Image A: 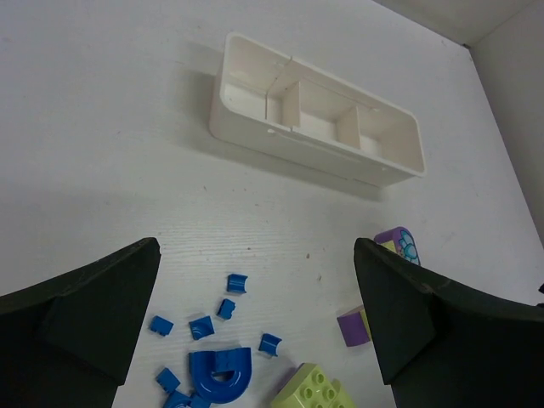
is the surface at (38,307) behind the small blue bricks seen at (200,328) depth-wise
no

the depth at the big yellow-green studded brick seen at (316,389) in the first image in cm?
approximately 27.3 centimeters

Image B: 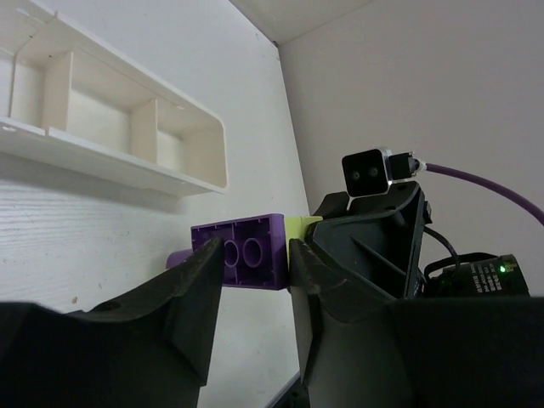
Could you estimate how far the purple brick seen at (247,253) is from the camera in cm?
approximately 15.2 centimeters

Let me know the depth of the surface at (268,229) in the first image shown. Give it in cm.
approximately 34.7 centimeters

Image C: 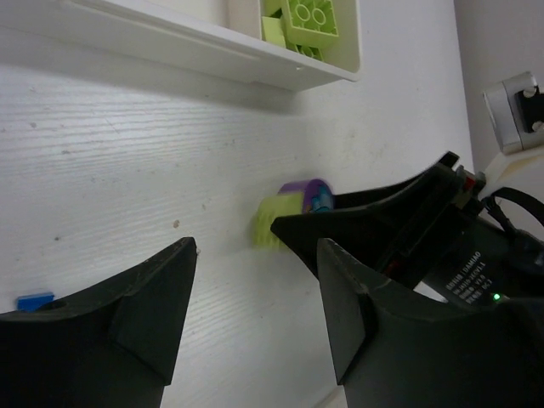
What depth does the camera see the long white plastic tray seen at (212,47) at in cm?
approximately 19.6 centimeters

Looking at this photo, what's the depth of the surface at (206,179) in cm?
approximately 24.5 centimeters

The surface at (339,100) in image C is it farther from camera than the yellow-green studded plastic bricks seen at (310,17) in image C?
yes

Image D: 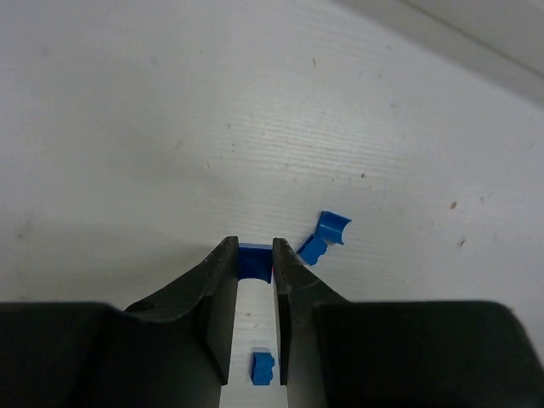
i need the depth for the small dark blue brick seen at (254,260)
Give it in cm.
approximately 14.4 centimeters

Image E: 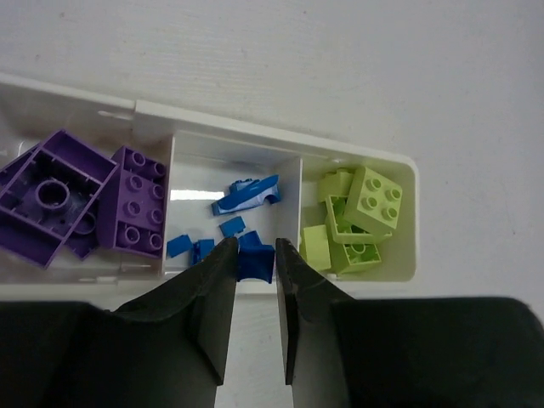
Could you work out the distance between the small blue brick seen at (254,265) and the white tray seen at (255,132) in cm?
approximately 8.8 centimeters

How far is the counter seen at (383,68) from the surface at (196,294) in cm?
approximately 32.3 centimeters

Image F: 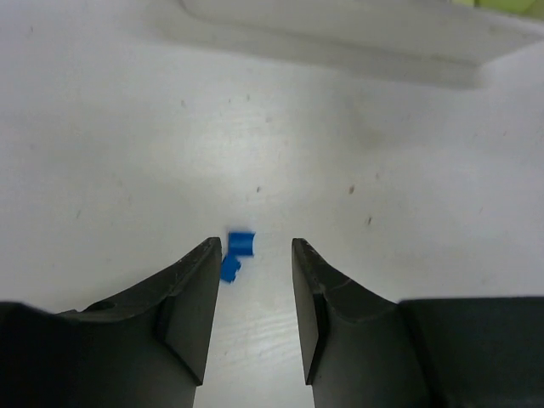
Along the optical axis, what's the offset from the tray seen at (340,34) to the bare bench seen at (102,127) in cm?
approximately -3.4 centimeters

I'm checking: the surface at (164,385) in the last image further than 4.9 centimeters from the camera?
yes

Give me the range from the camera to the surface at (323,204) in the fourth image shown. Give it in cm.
approximately 19.8 centimeters

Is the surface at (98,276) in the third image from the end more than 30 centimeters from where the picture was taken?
no

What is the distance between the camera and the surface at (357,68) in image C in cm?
approximately 26.9 centimeters

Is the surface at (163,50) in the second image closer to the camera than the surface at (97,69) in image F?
no

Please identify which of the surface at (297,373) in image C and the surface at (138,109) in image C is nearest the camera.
the surface at (138,109) in image C

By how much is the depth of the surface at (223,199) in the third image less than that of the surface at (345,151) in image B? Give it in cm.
52.6 centimeters

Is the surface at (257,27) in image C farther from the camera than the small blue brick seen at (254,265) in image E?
yes

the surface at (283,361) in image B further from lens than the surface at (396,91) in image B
no

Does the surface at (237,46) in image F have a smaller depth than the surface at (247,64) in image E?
yes

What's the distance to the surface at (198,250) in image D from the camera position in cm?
approximately 18.1 centimeters

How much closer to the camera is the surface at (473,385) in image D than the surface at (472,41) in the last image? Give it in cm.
20.7 centimeters

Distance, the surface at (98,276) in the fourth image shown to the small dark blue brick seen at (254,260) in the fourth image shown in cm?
approximately 8.6 centimeters

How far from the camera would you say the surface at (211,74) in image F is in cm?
approximately 21.9 centimeters

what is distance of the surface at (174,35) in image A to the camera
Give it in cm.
approximately 36.8 centimeters

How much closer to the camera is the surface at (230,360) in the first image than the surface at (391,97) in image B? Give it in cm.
46.4 centimeters

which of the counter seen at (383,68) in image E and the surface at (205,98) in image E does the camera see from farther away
the counter seen at (383,68) in image E

